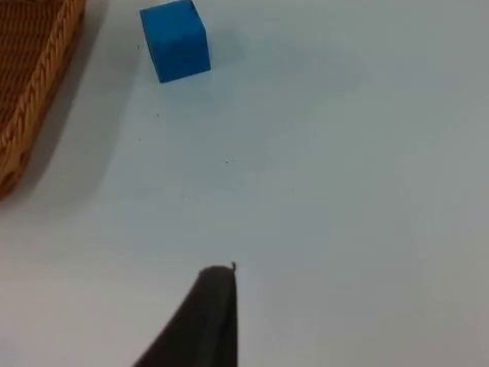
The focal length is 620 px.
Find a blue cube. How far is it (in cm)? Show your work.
Pixel: (174, 40)
Edge pixels: (167, 3), (186, 77)
Apparent span = √((186 - 167)² + (77 - 3)²) = 76 px
Actual span ≈ 6.8 cm
Depth = focal length × actual span / apparent span = 620 × 6.8 / 76 = 55.5 cm
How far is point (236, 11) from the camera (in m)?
0.631
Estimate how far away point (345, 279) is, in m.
0.437
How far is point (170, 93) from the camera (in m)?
0.562
